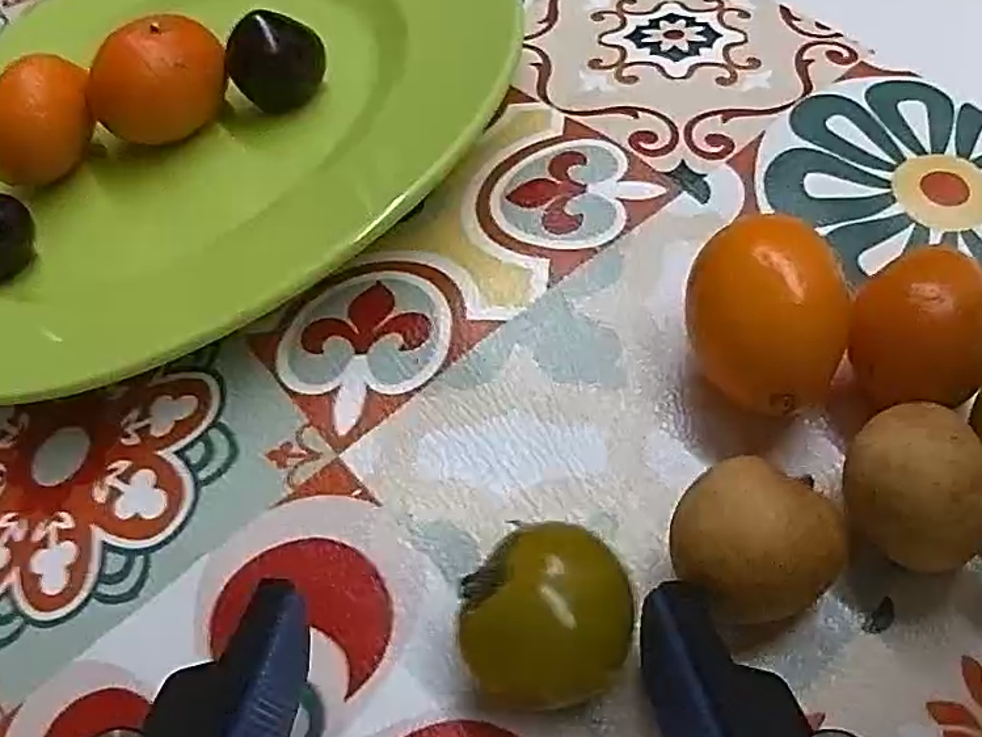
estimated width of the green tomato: 1.0 inches
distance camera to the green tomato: 4.3 inches
